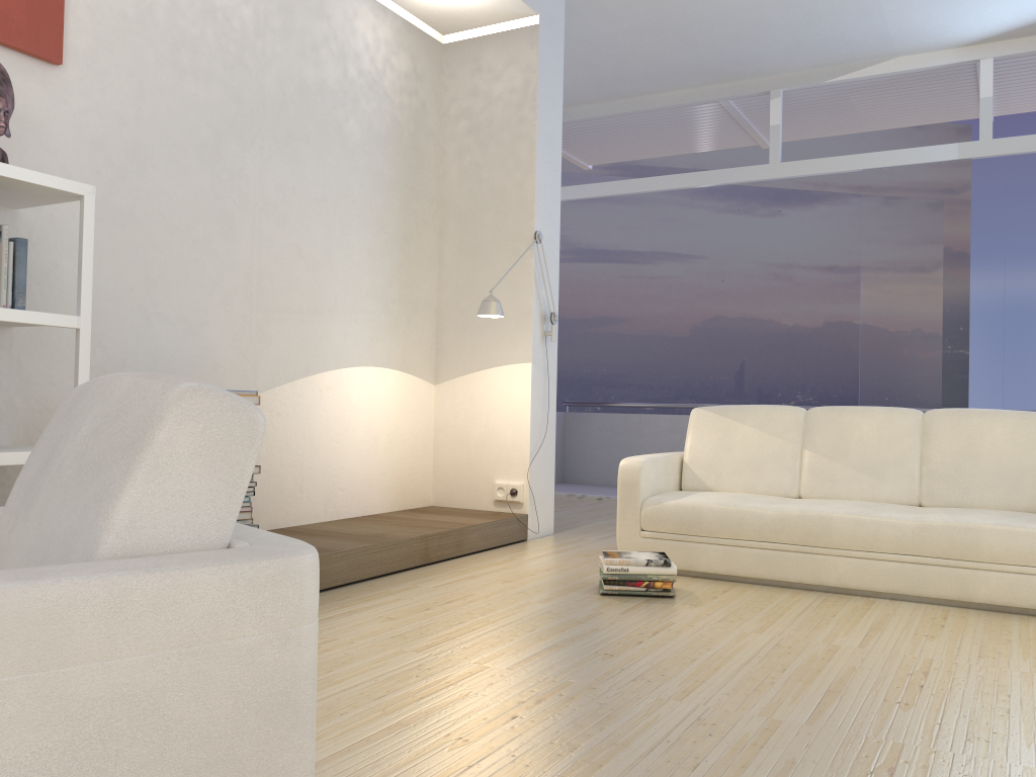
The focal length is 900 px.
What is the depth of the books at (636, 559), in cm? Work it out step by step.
Edge pixels: (602, 557), (670, 559)
Actual span ≈ 30.5 cm
Span in pixels = √((670 - 602)² + (559 - 557)²) = 68 px
Depth = focal length × actual span / span in pixels = 900 × 30.5 / 68 = 403.7 cm
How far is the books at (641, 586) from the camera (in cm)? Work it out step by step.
Edge pixels: (599, 586), (673, 588)
Actual span ≈ 33.2 cm
Span in pixels = √((673 - 599)² + (588 - 586)²) = 74 px
Depth = focal length × actual span / span in pixels = 900 × 33.2 / 74 = 403.8 cm
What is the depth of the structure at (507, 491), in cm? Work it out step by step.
Edge pixels: (493, 493), (525, 493)
Actual span ≈ 19.8 cm
Span in pixels = 525 - 493 = 32 px
Depth = focal length × actual span / span in pixels = 900 × 19.8 / 32 = 556.9 cm
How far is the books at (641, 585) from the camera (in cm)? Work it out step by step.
Edge pixels: (601, 584), (673, 585)
Actual span ≈ 32.2 cm
Span in pixels = √((673 - 601)² + (585 - 584)²) = 72 px
Depth = focal length × actual span / span in pixels = 900 × 32.2 / 72 = 402.5 cm
